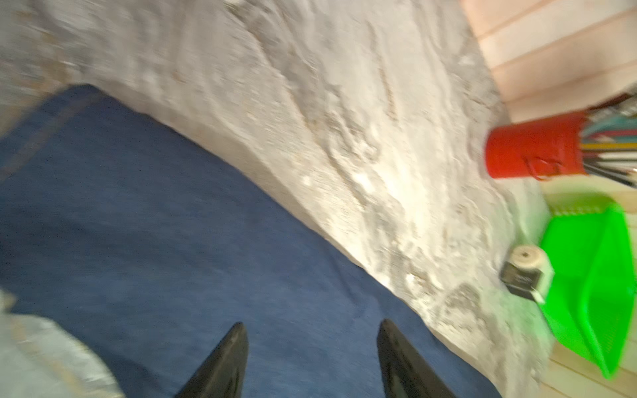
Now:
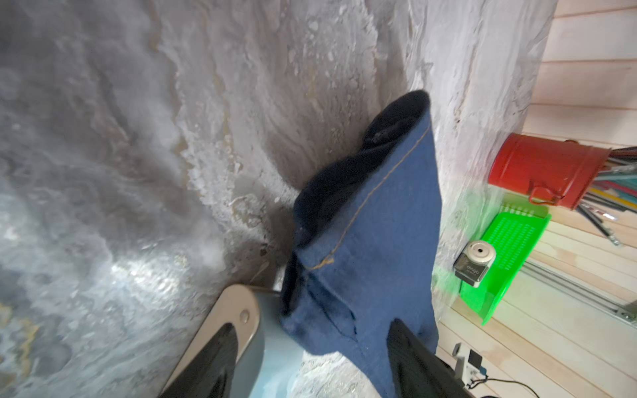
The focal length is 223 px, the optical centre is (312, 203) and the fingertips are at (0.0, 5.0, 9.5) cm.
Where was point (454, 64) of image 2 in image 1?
[364, 82]
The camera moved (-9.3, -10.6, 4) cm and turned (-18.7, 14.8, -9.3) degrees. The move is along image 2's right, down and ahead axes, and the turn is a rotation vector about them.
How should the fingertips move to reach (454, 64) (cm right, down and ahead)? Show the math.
Match in image 1: (364, 82)
Lens distortion: small
Without the rotation = (364, 82) rotated by (18.7, -14.8, 9.3) degrees = (341, -19)
Disparity in x = 341 − 454 = -113 px
Pixels from centre = 341 − 312 = 29 px
Depth = (focal length × move right − pixels from centre × move ahead) / disparity = (223 × (-9.3) − 29 × 4) / (-113) = (-2073.9 − 116) / (-113) = -2189.9 / (-113) = 19.4 cm
Right of the camera ≈ 12.3 cm
Down from the camera ≈ -11.4 cm
Offset = (right, down, depth) − fingertips = (12.3, -11.4, 19.4) − (0.0, 5.0, 9.5) = (12.3, -16.4, 9.9) cm
Would closing now pinch that exact spot? no
